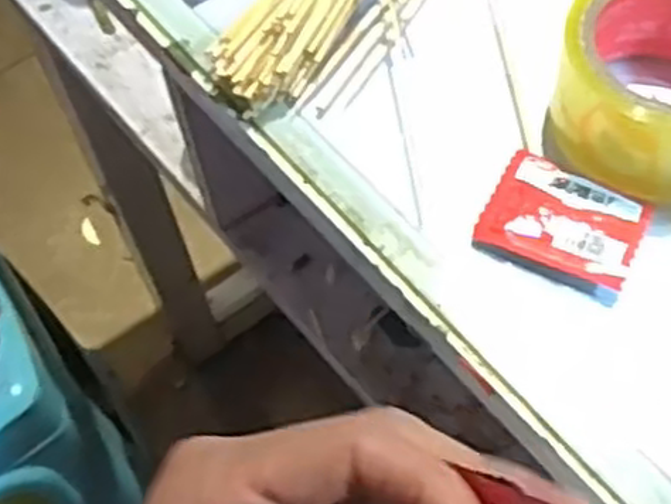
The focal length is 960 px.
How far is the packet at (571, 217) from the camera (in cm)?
43.3
